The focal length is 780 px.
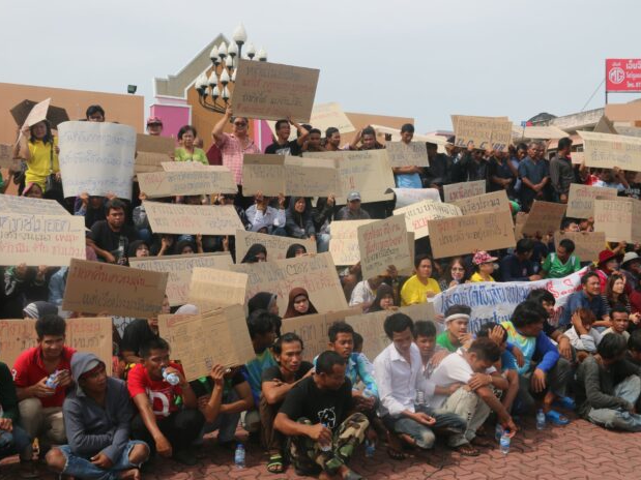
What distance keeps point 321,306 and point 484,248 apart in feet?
8.66

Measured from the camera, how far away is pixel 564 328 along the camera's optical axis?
8.65 metres

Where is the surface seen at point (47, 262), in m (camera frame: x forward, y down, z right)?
(7.63, 0.22, -2.71)

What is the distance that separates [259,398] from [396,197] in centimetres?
593

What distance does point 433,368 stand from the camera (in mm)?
6882

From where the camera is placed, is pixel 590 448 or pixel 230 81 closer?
pixel 590 448

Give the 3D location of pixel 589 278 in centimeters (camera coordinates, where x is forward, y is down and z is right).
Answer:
(855, 43, 295)

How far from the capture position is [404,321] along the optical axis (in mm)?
6455

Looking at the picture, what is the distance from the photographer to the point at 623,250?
1183 centimetres

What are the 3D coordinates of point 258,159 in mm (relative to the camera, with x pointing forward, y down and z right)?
(10487, -1087, -842)

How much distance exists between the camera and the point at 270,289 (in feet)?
26.8

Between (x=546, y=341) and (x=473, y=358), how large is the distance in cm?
123

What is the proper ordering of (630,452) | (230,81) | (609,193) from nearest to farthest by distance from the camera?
1. (630,452)
2. (609,193)
3. (230,81)

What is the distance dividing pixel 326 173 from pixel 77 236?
162 inches

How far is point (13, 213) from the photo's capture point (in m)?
7.81

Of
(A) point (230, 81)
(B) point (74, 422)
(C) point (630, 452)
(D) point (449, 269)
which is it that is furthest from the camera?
(A) point (230, 81)

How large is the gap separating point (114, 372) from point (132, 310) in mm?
605

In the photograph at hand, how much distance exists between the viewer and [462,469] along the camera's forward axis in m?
6.10

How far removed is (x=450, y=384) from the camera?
21.9 ft

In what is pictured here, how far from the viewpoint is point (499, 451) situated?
656 cm

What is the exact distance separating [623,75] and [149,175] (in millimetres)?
41539

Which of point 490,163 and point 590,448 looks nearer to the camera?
point 590,448
